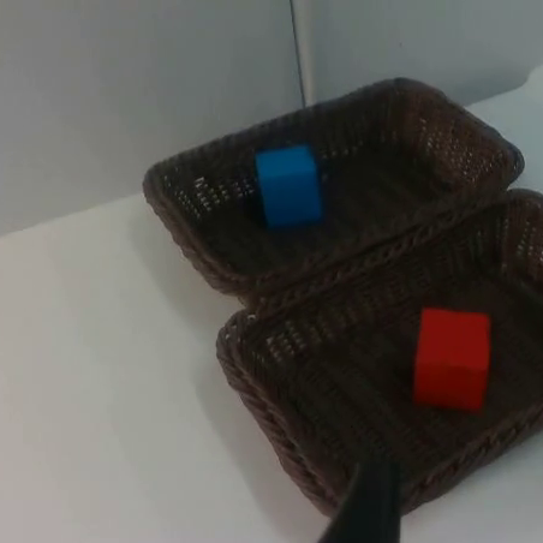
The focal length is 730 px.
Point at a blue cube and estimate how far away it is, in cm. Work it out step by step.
Pixel: (287, 185)
Edges: (282, 148), (297, 225)
Size in pixels = sqrt((297 - 282)^2 + (225 - 148)^2) = 78 px
Physical size: about 6.9 cm
Depth = focal length * physical size / size in pixels = 730 * 6.9 / 78 = 64.6 cm
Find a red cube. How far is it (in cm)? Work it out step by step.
Pixel: (452, 358)
Edges: (447, 407), (457, 312)
Size in pixels = sqrt((457 - 447)^2 + (407 - 312)^2) = 96 px
Physical size: about 6.8 cm
Depth = focal length * physical size / size in pixels = 730 * 6.8 / 96 = 51.7 cm
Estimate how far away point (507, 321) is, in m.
0.58
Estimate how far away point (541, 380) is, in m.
0.54
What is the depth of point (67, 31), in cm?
59.9
